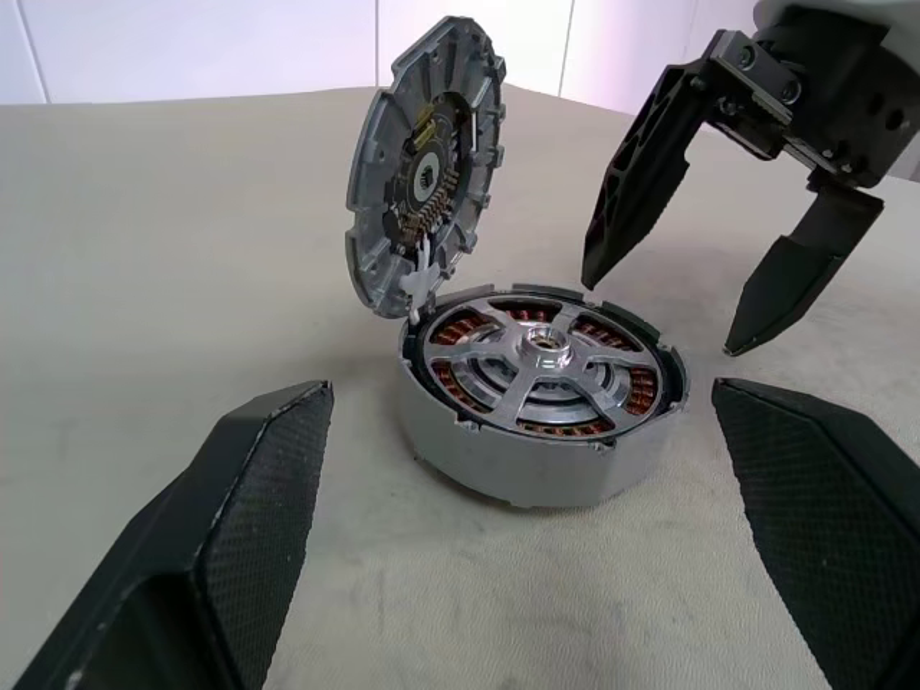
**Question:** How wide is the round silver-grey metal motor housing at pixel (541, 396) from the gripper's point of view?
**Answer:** Approximately 8.0 centimetres

